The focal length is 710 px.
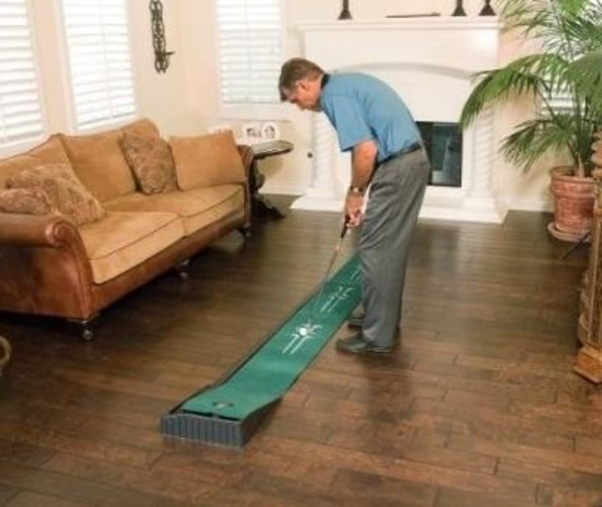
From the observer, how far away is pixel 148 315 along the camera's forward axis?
154 inches

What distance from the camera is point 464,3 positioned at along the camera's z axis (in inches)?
219

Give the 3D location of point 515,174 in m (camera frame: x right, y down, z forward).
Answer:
(1.76, -0.65, 5.81)

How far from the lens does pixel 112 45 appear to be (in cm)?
540

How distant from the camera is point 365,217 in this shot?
10.6 feet

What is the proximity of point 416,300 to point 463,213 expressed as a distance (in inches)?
74.1

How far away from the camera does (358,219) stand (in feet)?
10.9

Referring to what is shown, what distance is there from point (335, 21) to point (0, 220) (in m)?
3.29

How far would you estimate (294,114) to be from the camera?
6340mm

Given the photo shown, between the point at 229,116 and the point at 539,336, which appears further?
the point at 229,116

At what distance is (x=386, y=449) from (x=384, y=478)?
18 cm

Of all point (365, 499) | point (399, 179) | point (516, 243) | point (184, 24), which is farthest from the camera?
point (184, 24)

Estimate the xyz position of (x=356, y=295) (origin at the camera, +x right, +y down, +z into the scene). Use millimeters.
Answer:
(321, 239, 4059)

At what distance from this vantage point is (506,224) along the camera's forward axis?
547cm

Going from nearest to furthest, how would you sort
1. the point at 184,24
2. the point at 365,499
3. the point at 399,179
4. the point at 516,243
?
the point at 365,499
the point at 399,179
the point at 516,243
the point at 184,24

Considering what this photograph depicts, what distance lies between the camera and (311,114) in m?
6.16

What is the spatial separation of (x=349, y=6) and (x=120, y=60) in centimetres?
194

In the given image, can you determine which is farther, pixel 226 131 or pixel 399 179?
pixel 226 131

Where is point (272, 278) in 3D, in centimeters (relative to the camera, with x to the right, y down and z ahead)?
(-18, 16, 443)

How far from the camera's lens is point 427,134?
19.2 ft

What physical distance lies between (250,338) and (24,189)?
1.37 meters

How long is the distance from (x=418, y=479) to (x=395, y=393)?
606 millimetres

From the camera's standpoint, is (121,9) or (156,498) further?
(121,9)
